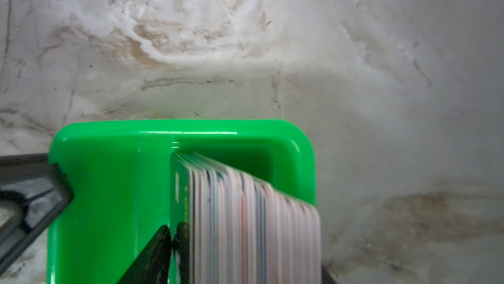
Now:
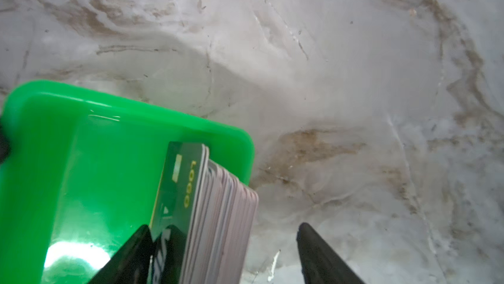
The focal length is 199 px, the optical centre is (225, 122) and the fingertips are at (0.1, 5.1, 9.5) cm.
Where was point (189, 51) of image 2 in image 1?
[250, 81]
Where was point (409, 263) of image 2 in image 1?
out of view
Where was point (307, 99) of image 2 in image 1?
[432, 146]
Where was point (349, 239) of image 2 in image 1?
out of view
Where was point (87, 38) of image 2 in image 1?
[132, 72]
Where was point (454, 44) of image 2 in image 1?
out of view
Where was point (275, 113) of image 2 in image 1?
[376, 166]
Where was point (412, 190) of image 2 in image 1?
out of view
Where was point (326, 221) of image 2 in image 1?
out of view
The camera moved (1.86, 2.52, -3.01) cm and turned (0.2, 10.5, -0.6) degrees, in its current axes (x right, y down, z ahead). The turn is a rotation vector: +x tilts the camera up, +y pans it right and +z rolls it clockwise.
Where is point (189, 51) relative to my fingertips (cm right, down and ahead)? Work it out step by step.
Match in image 1: (250, 81)
Lens distortion: small, but non-square pixels can throw off triangulation
Depth by eye ≈ 13.5 cm
Right of the camera ≈ -2.4 cm
Down from the camera ≈ -4.5 cm
Offset = (right, down, depth) - fingertips = (-2.4, -4.5, 13.5) - (0.1, 5.1, 9.5) = (-2.5, -9.6, 4.0) cm
Is that point where the fingertips would close? no
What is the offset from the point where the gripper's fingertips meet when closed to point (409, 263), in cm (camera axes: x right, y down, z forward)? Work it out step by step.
Match in image 1: out of view, so can't triangulate
Depth by eye ≈ 12.9 cm
Right of the camera ≈ 11.9 cm
Down from the camera ≈ 8.5 cm
Offset = (right, down, depth) - fingertips = (11.9, 8.5, 12.9) - (0.1, 5.1, 9.5) = (11.8, 3.4, 3.4) cm
Is that point where the fingertips would close? no
